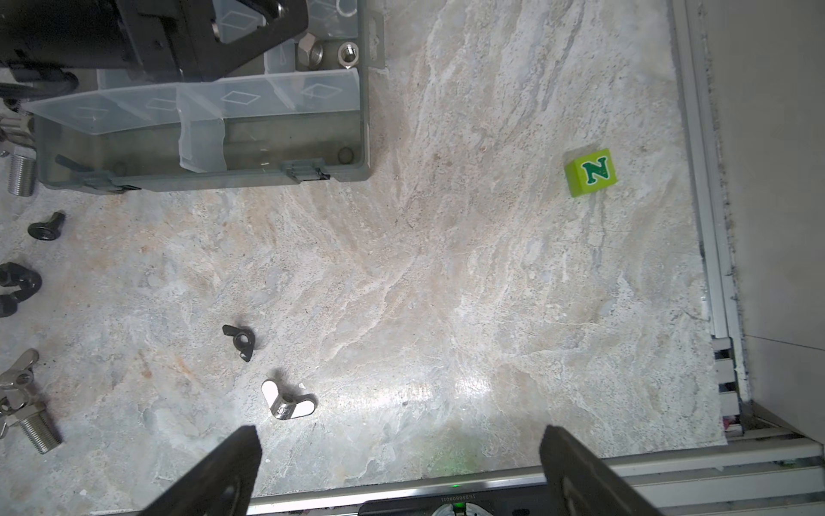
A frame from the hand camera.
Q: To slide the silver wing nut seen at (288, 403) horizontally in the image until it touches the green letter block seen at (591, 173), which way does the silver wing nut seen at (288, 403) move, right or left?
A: Right
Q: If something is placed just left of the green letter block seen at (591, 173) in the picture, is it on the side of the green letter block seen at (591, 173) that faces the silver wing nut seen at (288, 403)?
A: Yes
